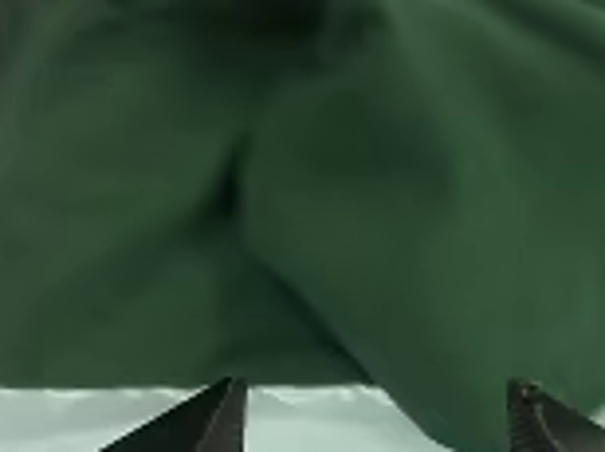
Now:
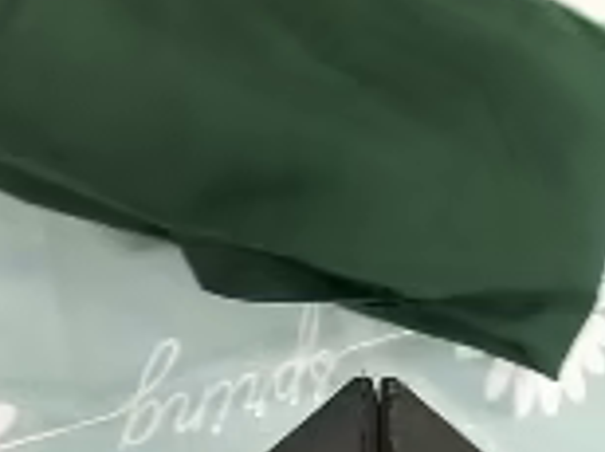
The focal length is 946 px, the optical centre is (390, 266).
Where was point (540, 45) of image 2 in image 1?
out of view
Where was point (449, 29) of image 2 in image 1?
out of view
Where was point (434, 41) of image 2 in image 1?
out of view
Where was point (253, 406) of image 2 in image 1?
out of view
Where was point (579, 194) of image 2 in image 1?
out of view
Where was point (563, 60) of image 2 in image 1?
out of view
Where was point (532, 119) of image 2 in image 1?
out of view
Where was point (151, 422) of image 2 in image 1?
out of view
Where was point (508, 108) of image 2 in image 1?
out of view
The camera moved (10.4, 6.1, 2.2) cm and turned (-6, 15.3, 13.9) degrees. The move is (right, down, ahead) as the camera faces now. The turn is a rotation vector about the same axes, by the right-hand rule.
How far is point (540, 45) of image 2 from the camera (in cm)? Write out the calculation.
Same point in image 1: out of view, so can't triangulate
Estimated depth ≈ 46.4 cm
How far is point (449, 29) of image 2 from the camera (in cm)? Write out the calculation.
Same point in image 1: out of view, so can't triangulate
Estimated depth ≈ 43.0 cm
